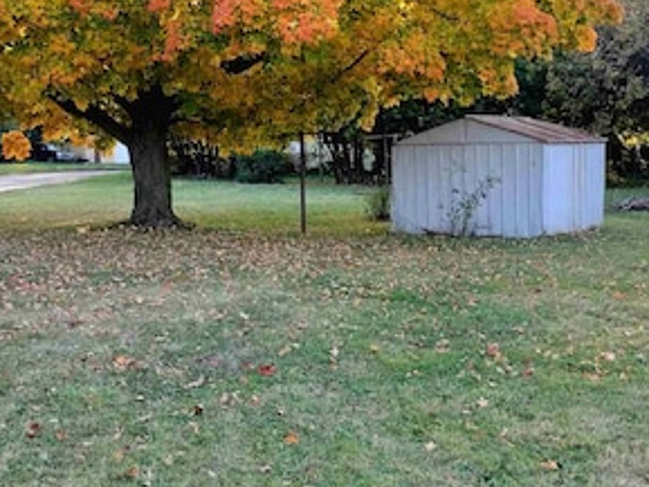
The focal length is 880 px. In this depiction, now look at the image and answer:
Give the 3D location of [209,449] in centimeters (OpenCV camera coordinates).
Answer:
(-57, 105, 451)

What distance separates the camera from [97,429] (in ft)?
16.0

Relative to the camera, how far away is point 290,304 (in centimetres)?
789

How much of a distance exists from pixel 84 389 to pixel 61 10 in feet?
21.8

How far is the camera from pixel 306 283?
8.92m

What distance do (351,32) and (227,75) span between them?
2198 millimetres

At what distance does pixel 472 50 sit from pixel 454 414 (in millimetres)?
7705

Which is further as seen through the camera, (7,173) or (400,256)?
(7,173)

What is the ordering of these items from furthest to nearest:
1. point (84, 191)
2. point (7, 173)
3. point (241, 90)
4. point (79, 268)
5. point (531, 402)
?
point (7, 173) → point (84, 191) → point (241, 90) → point (79, 268) → point (531, 402)

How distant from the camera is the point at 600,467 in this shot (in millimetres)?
4088

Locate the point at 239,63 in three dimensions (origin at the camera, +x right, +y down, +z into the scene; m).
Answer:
(-1.18, -2.55, 12.76)

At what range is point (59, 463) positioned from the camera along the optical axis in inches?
174

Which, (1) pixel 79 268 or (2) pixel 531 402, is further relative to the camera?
(1) pixel 79 268

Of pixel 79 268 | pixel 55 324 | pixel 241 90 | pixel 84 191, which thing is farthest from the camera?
pixel 84 191

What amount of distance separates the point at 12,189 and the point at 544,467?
2794 centimetres

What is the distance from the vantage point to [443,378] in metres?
5.63

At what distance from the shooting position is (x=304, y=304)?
25.9 ft

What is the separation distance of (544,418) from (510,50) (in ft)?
25.7

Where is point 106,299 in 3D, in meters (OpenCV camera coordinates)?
(-1.96, 0.52, 8.22)

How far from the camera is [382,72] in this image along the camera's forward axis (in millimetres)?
11965

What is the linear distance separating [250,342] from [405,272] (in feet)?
10.8

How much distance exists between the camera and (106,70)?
38.3ft

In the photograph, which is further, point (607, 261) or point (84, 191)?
point (84, 191)
